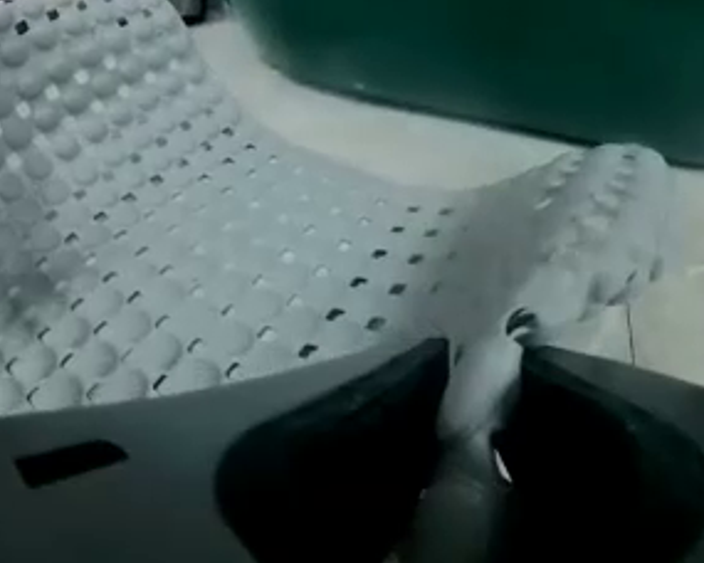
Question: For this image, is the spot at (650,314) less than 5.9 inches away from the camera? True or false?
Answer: False.

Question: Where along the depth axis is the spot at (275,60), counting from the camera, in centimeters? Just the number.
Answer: 43.6

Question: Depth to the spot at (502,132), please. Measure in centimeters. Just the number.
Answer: 37.5

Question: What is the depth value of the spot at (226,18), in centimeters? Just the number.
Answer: 66.6

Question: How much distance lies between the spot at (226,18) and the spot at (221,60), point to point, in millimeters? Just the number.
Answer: 278

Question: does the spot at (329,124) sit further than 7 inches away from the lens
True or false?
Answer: True.

